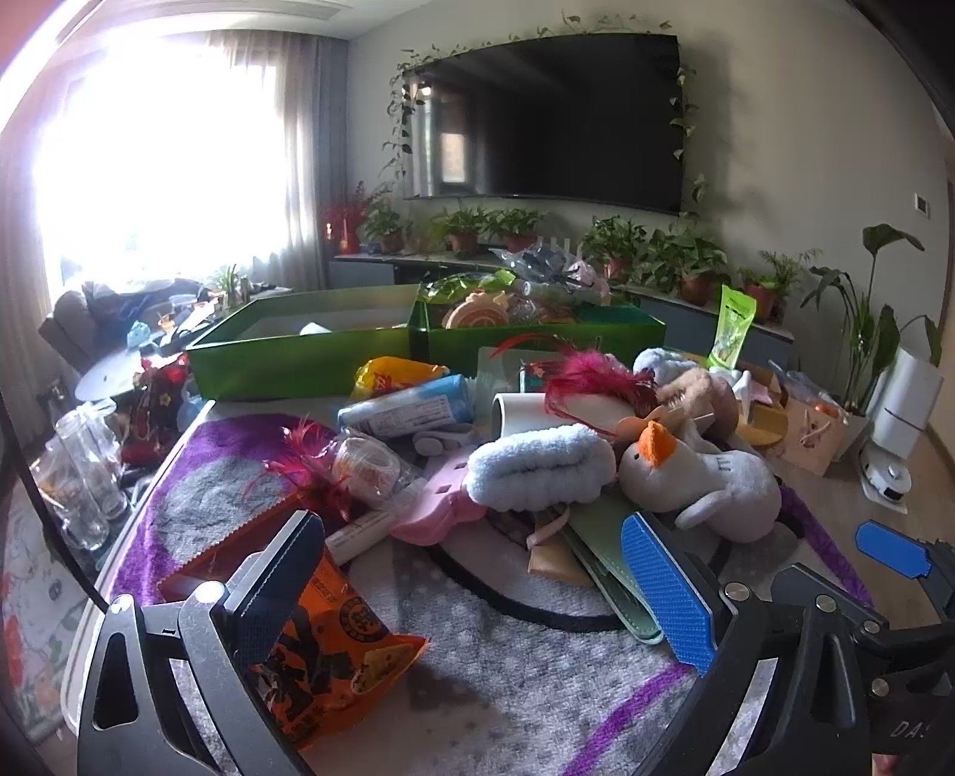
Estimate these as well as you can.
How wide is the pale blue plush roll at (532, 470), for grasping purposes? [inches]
about 1.7 inches
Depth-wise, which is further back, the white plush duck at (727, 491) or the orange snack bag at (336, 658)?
the white plush duck
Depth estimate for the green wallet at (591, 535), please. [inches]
about 7.4 inches
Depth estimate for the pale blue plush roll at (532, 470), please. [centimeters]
about 19.8 centimeters
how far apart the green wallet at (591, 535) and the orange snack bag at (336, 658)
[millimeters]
about 145 millimeters
